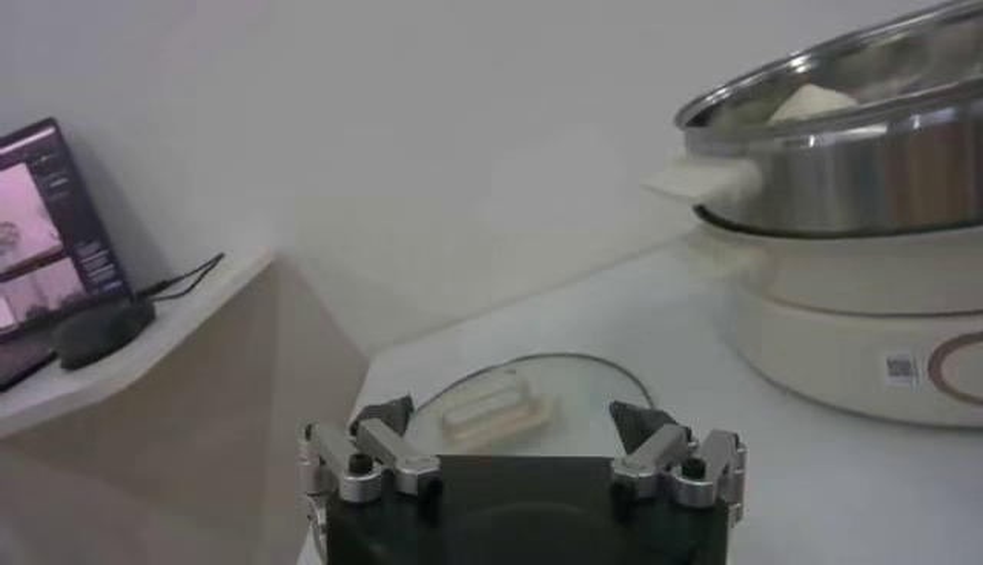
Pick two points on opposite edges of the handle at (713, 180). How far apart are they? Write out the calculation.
Physical size ~ 8.0 cm
Opposite edges: (648, 180), (762, 180)
Size in pixels = 762 - 648 = 114 px
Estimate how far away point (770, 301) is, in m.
0.36
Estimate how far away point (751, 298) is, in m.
0.38
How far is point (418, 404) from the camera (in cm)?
58.1
